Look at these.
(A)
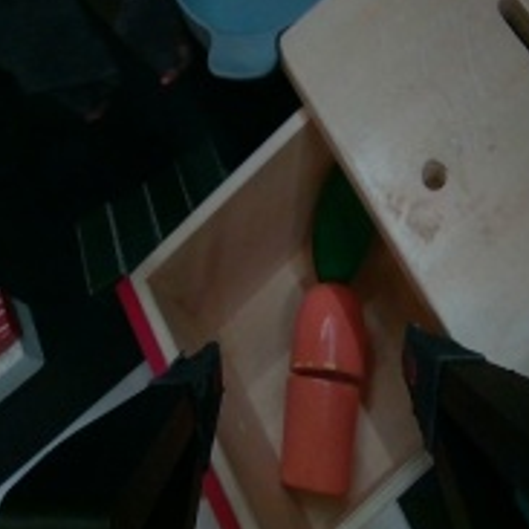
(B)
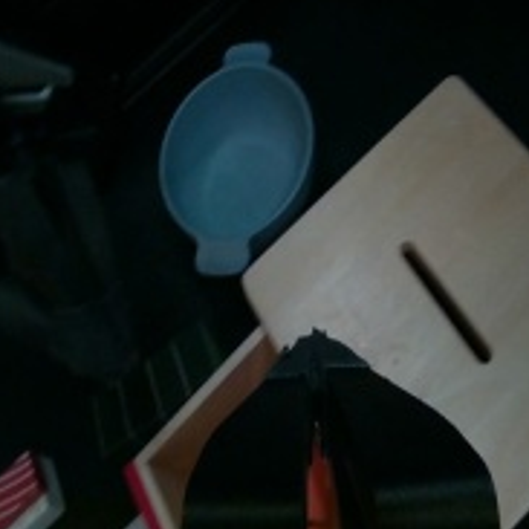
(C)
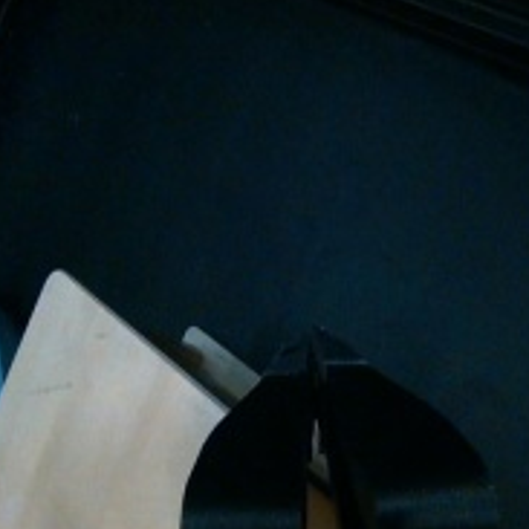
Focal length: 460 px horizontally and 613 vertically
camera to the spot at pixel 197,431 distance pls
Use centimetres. 13.1
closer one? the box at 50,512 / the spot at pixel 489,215 box at 50,512
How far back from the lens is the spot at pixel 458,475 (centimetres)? 7.1
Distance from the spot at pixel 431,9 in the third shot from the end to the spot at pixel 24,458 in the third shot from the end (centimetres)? 27.4
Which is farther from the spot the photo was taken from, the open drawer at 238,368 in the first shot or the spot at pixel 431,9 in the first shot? open drawer at 238,368 in the first shot
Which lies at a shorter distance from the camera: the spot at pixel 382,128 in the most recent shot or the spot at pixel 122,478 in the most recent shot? spot at pixel 122,478 in the most recent shot
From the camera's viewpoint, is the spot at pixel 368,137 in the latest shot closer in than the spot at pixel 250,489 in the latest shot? no
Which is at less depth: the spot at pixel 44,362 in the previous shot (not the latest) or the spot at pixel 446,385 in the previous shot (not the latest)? spot at pixel 446,385 in the previous shot (not the latest)
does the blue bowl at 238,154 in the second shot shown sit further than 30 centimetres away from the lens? yes
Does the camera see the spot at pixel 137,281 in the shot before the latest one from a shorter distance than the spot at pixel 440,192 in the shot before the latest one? no
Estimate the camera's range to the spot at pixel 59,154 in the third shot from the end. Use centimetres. 32.2
